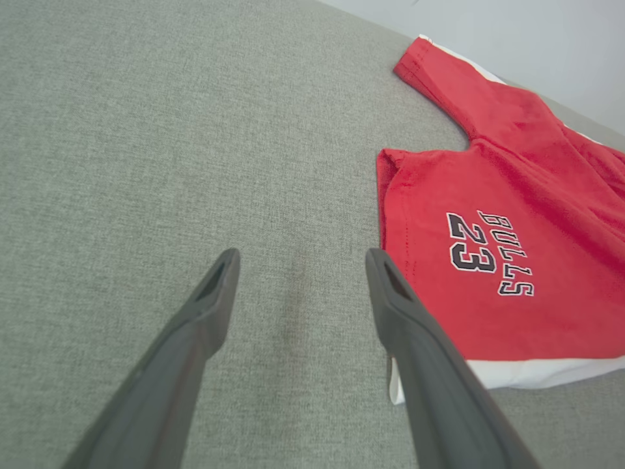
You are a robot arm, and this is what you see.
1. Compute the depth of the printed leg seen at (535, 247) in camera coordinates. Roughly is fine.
approximately 0.21 m
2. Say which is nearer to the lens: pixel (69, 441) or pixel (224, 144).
pixel (69, 441)
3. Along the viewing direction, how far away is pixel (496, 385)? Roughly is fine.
approximately 0.16 m
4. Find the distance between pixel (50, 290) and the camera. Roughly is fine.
approximately 0.11 m
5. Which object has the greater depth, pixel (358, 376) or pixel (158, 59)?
pixel (158, 59)
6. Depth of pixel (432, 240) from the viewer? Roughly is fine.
approximately 0.18 m
